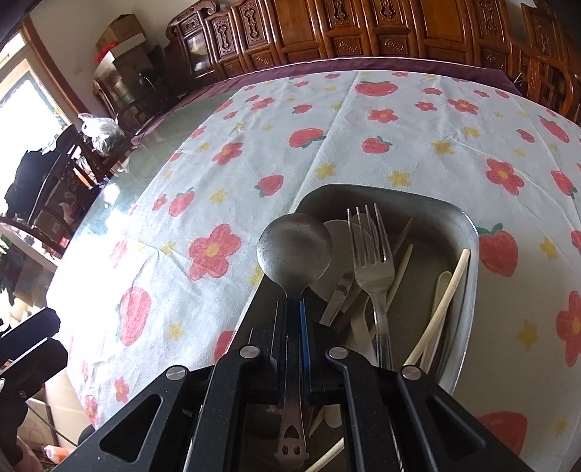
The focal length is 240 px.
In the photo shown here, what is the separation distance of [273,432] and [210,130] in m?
0.51

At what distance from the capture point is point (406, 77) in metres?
0.36

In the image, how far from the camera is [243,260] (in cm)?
22.2

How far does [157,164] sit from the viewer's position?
1.488 ft

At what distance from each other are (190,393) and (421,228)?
16.9 cm

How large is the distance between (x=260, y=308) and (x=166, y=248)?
0.647ft

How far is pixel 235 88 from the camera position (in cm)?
96.8

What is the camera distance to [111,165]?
117.8 centimetres

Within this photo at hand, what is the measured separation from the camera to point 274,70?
3.162 feet

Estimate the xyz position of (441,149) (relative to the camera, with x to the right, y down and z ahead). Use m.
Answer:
(0.178, -0.105, 0.223)

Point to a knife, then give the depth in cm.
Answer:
[338, 293], 15.5 cm

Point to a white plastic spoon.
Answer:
(338, 239)

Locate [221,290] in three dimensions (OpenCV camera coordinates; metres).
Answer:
(-0.065, 0.051, 0.210)

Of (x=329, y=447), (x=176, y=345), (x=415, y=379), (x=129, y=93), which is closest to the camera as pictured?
(x=415, y=379)

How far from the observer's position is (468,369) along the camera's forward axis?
0.357 ft

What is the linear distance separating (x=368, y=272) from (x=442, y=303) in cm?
5.3

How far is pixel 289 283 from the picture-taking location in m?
0.13

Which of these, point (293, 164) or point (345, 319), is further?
point (293, 164)

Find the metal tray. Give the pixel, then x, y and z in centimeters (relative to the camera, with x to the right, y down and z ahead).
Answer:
(468, 235), at (11.1, -0.2, 11.7)

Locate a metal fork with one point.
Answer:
(371, 258)

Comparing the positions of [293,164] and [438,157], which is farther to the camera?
[293,164]

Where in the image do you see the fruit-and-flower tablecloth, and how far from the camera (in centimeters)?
(409, 117), 27.4 centimeters

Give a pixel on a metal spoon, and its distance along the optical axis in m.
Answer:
(294,251), 0.137 m
